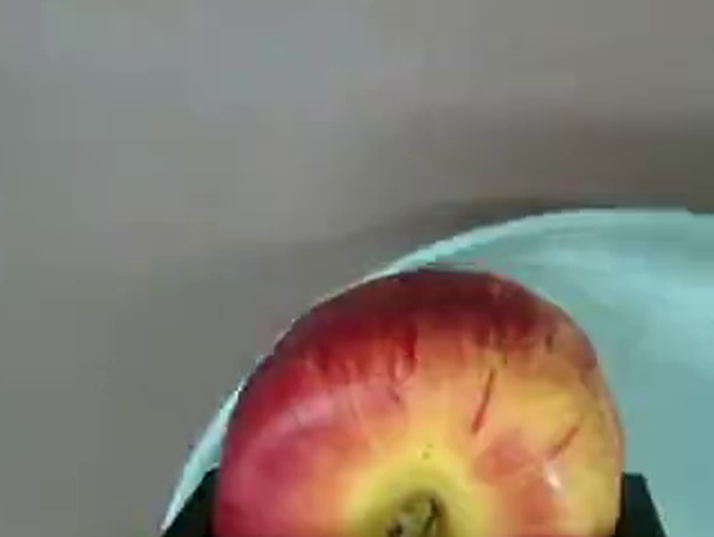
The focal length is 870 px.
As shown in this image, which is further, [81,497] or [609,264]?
[81,497]

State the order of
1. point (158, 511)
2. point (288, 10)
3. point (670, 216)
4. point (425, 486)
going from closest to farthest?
point (425, 486) → point (670, 216) → point (288, 10) → point (158, 511)

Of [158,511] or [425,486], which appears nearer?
[425,486]

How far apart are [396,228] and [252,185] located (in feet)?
0.111

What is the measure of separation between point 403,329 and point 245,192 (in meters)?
0.087

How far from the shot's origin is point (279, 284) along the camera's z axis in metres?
0.202

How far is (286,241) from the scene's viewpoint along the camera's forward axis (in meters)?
0.200

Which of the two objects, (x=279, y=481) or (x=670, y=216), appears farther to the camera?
(x=670, y=216)

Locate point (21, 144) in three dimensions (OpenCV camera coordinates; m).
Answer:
(-0.076, -0.029, 0.211)

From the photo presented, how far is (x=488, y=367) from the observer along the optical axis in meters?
0.120

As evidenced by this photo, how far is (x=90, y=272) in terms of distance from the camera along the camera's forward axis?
21.1 cm

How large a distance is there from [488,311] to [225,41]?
10.3 cm

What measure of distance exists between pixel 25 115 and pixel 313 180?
69mm

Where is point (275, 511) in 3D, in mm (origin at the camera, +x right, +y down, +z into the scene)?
(-11, 33, 124)

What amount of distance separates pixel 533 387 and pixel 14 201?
14.3 centimetres

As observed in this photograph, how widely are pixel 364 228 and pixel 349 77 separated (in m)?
0.033

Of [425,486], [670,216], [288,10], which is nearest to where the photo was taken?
[425,486]

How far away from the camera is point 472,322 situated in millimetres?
124

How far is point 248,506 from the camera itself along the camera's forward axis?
0.126m

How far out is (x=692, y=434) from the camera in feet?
0.598

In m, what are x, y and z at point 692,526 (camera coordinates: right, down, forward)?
(0.073, 0.057, 0.185)

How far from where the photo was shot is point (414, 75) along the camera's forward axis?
0.189 meters

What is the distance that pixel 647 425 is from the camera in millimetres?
184
